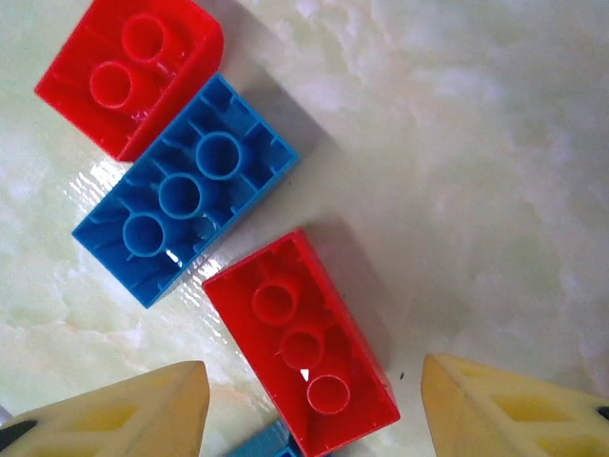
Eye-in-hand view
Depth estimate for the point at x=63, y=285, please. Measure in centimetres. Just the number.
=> 13.6
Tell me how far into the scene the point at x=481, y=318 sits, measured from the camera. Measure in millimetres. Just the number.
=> 126
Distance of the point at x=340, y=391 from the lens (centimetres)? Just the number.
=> 11.3
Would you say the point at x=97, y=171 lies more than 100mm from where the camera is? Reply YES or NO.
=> YES.
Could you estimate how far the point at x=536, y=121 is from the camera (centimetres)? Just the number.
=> 11.7
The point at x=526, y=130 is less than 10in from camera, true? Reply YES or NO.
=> YES.
